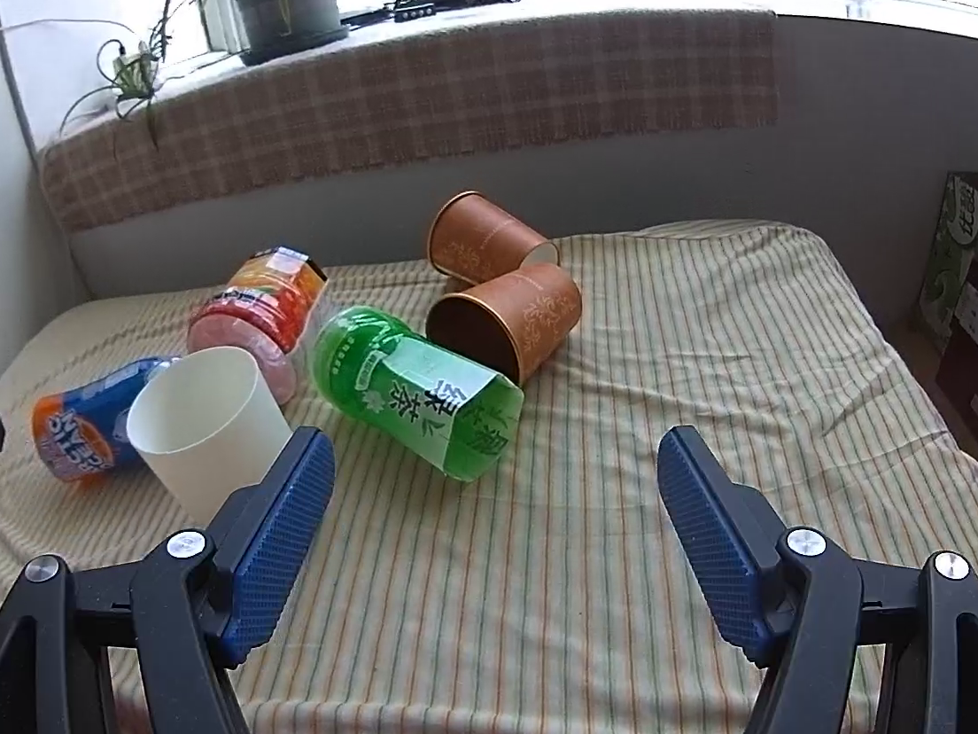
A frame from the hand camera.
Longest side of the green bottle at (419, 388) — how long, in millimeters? 128
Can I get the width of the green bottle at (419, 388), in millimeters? 55
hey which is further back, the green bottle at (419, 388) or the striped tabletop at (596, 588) green bottle
